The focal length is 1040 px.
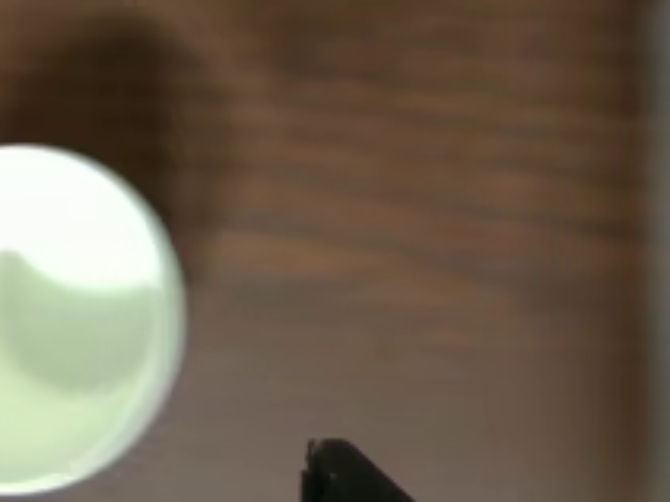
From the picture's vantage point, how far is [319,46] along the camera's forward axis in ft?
1.02

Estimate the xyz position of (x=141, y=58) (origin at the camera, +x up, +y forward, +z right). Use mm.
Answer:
(58, 308, -58)

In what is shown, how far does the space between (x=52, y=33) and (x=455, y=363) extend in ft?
0.50

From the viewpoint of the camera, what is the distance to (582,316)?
1.017 feet

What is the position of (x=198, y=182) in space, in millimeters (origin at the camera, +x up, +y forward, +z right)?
(20, 308, -41)

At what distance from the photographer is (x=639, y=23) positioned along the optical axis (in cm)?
31.3

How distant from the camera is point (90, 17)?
12.13 inches

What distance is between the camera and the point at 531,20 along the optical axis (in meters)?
0.31

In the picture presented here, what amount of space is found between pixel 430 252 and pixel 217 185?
0.207 ft

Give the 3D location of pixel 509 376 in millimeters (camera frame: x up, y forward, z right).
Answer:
(-34, 309, 45)

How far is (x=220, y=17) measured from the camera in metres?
0.31

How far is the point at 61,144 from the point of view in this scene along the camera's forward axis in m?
0.31

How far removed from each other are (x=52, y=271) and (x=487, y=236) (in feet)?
0.41

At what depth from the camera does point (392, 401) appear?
1.010ft

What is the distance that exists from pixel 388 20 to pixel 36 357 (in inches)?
5.61

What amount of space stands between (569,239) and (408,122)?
0.05 m

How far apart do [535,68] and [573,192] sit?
0.119 ft

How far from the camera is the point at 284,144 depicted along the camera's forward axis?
12.16 inches
